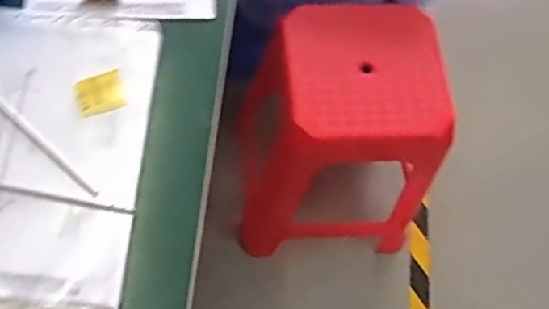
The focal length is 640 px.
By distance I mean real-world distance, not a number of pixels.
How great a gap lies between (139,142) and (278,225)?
0.67m

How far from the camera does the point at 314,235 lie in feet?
4.23

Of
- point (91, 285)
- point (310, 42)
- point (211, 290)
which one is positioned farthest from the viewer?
point (211, 290)

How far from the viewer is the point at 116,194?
599 millimetres

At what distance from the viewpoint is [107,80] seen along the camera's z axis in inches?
25.32

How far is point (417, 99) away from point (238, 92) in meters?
0.35

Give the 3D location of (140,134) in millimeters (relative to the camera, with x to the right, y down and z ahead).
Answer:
(-133, -20, 630)

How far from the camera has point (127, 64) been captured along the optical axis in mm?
656

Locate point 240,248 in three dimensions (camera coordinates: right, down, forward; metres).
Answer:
(-0.069, 0.190, 1.285)

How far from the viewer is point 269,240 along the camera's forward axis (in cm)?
127.3

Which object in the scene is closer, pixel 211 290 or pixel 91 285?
pixel 91 285

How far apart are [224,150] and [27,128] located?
0.67 meters

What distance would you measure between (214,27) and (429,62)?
0.47 m

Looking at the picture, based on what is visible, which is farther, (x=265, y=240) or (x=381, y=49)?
(x=265, y=240)

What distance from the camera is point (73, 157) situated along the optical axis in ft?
1.99

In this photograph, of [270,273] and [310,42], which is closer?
[310,42]

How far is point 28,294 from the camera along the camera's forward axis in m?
0.55

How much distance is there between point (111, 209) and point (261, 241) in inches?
27.94

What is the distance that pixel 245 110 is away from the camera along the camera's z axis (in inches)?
48.85

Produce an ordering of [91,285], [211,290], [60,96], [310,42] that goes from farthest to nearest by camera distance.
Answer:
[211,290]
[310,42]
[60,96]
[91,285]

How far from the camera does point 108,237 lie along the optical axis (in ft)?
1.90

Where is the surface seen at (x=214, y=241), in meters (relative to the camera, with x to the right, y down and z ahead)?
(-0.119, 0.172, 1.253)

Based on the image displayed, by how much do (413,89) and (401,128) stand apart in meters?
0.07
